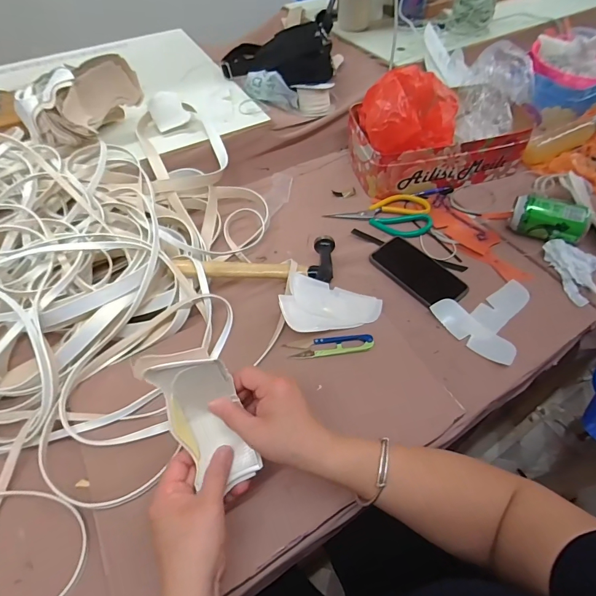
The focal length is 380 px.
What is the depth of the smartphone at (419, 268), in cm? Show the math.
Opposite edges: (384, 244), (458, 300)
Physical size across the view ≈ 14.9 cm
Apparent size = sqrt((458 - 384)^2 + (300 - 244)^2) = 93 px
Depth = focal length * physical size / apparent size = 380 * 14.9 / 93 = 60.9 cm
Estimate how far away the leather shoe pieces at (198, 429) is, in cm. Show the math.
Opposite edges: (156, 355), (229, 491)
Physical size across the view ≈ 14.2 cm
Apparent size = sqrt((229 - 156)^2 + (491 - 355)^2) = 154 px
Depth = focal length * physical size / apparent size = 380 * 14.2 / 154 = 35.0 cm
